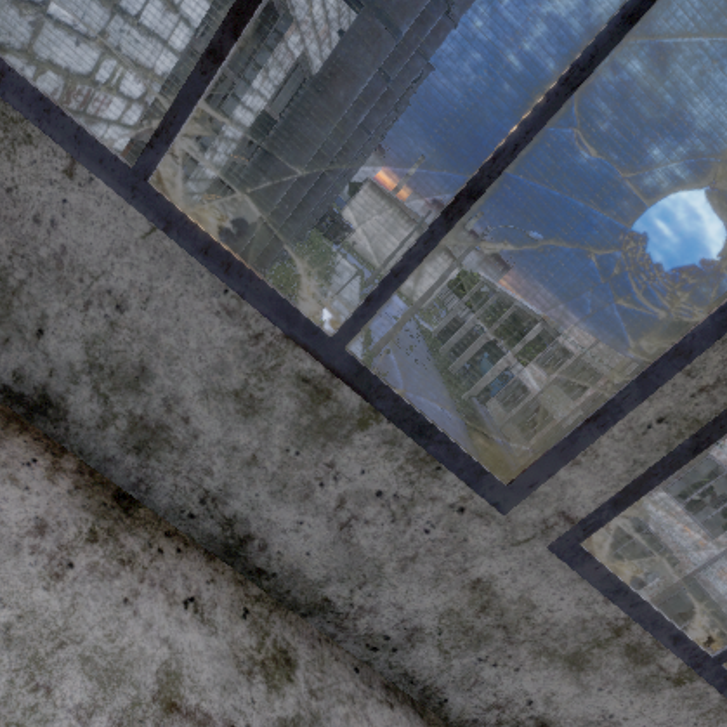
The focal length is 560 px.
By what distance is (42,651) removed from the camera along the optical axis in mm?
1158

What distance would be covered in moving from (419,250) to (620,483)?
3.17 feet

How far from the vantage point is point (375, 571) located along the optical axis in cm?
190

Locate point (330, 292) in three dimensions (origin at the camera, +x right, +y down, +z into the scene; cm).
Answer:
(-248, -469, 3881)

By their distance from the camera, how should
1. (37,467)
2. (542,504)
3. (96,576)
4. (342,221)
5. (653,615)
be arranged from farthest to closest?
(342,221), (653,615), (542,504), (37,467), (96,576)

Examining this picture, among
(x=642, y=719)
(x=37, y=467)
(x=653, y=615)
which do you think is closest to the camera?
(x=37, y=467)

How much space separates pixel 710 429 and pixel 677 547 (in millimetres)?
23202

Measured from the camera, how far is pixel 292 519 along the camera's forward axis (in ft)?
6.01

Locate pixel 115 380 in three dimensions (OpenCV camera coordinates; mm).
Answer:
(-789, 57, 1679)

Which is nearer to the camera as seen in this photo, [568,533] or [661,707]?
[568,533]

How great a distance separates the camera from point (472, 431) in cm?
3663

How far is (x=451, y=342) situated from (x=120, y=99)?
51339 mm

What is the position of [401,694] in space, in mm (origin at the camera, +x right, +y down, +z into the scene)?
(143, 1271, 2027)

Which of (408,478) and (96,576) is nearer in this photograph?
(96,576)

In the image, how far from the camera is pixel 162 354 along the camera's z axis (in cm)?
166

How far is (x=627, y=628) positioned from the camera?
6.48 feet

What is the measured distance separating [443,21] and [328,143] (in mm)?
10827

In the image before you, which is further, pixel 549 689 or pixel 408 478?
pixel 549 689

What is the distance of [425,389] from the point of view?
36149mm

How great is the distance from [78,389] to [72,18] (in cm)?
298

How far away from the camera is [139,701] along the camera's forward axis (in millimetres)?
1237

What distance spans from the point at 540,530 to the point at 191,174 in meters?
7.92

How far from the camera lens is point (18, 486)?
148 centimetres
